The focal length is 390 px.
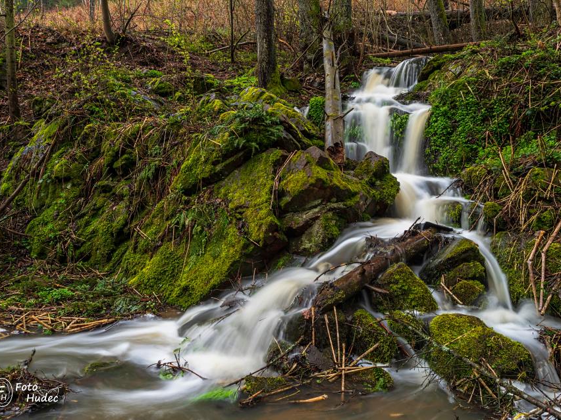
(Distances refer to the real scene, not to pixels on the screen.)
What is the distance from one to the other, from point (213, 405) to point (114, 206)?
4.37 m

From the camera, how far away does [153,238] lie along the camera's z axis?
5814mm

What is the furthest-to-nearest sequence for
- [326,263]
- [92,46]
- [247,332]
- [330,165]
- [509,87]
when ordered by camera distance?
[92,46], [509,87], [330,165], [326,263], [247,332]

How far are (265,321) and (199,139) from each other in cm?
333

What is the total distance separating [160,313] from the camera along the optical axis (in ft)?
15.9

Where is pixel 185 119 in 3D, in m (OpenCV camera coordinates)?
(-1.66, -1.57, 6.80)

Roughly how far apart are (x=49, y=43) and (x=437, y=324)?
13957 millimetres

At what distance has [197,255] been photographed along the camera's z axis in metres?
5.29

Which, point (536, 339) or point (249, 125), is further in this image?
point (249, 125)

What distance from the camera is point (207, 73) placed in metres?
10.8

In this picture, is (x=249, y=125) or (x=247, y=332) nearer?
(x=247, y=332)

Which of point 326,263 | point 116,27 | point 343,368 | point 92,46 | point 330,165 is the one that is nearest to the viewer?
point 343,368

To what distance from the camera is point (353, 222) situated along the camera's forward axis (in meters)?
5.55

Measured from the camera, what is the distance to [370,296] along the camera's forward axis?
4.16 m

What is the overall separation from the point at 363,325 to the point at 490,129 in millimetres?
5096

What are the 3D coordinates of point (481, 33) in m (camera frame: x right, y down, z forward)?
(5.97, -5.25, 11.38)

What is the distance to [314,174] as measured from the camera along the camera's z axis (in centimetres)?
525

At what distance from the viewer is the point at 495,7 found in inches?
507

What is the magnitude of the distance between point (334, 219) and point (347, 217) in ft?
1.03

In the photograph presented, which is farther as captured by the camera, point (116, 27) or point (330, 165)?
point (116, 27)

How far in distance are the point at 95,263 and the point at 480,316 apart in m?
5.40

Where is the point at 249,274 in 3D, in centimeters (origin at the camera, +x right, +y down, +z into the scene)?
(-40, 84, 505)

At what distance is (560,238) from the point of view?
4.41m
